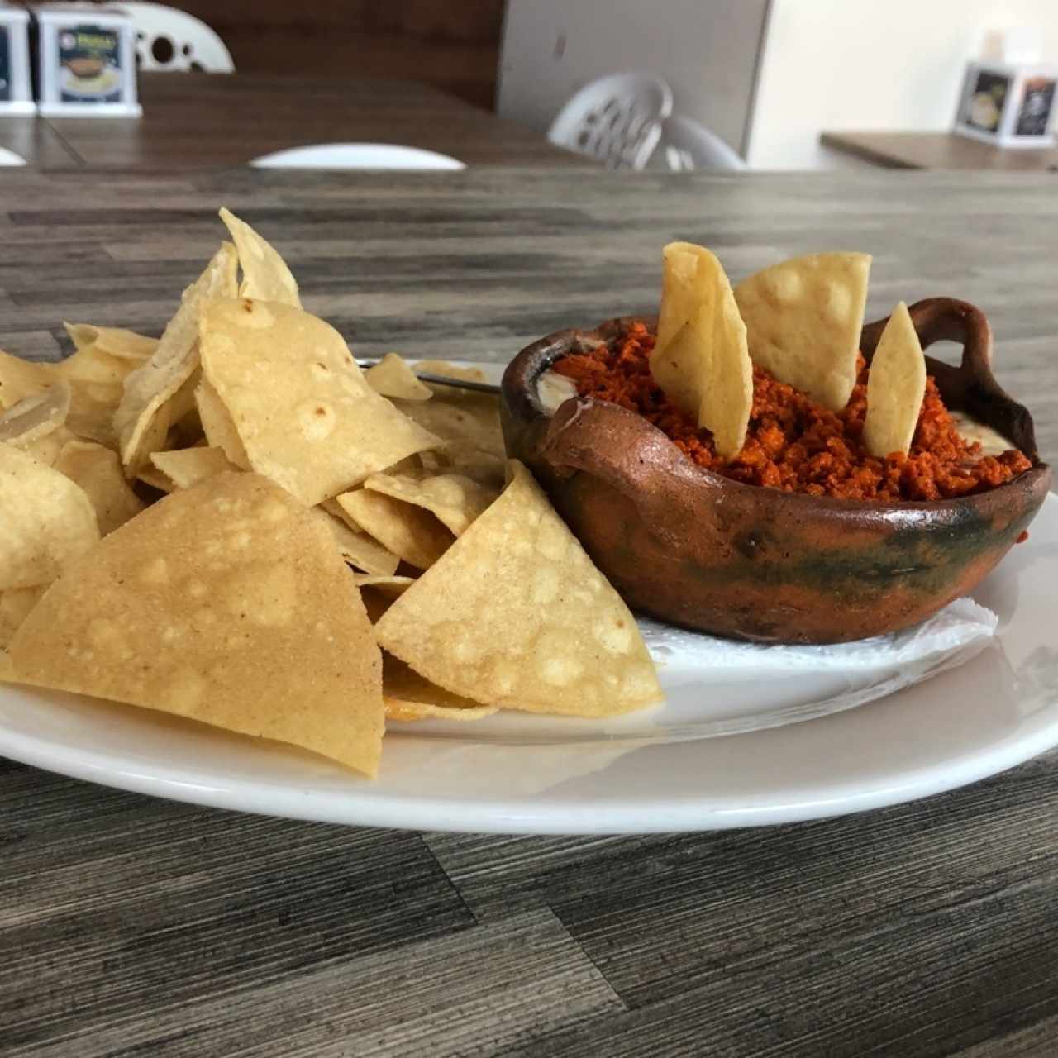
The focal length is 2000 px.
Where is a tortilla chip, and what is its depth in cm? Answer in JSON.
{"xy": [522, 617], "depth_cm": 49.8}
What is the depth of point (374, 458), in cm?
52.9
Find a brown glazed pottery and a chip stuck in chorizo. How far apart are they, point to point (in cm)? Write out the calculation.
Brown glazed pottery: at (768, 530), depth ≈ 49.9 cm
Chip stuck in chorizo: at (703, 346), depth ≈ 52.8 cm
Difference across the image ≈ 5.0 cm
Depth difference = 52.8 − 49.9 = 2.9 cm
Distance = √(difference across the image² + depth difference²) = √(5.0² + 2.9²) = 5.8 cm
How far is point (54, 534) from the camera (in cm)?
49.1
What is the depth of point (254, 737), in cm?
44.8
